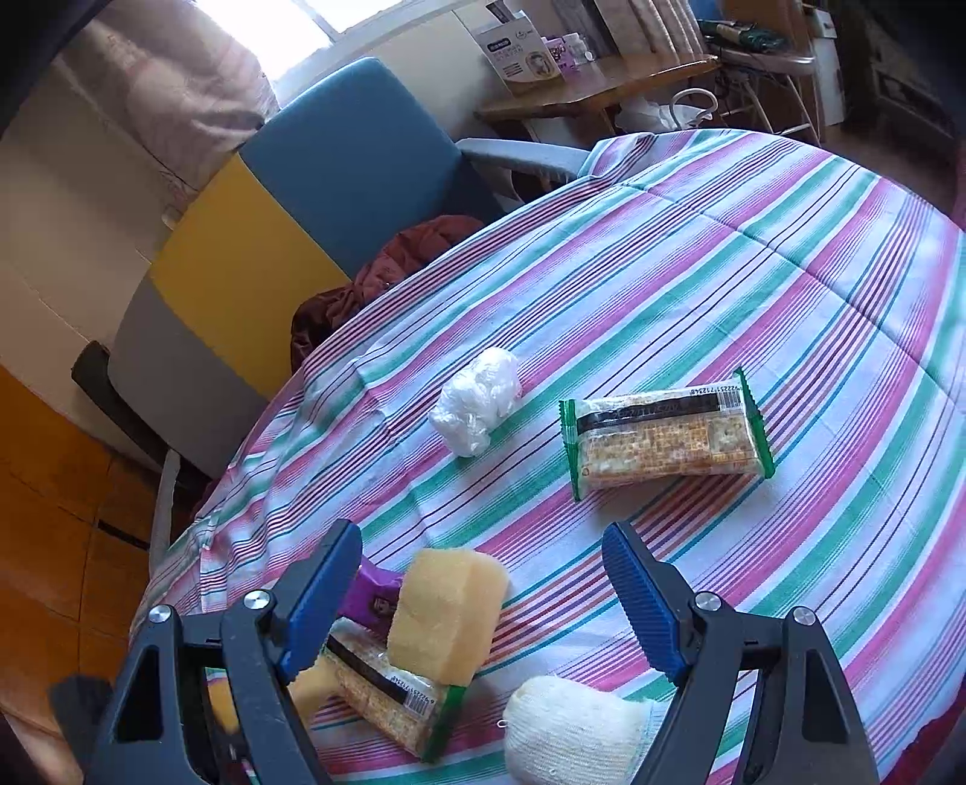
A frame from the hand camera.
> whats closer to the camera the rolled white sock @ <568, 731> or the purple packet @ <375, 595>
The rolled white sock
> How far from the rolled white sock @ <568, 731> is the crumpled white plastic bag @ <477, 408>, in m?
Roughly 0.182 m
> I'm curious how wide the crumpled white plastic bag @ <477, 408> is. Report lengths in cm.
Roughly 4.3 cm
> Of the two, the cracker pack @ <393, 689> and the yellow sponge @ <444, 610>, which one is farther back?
The cracker pack
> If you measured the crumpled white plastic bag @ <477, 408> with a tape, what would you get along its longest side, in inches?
Roughly 2.8 in
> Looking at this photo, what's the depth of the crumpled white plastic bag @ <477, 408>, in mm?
Roughly 228 mm
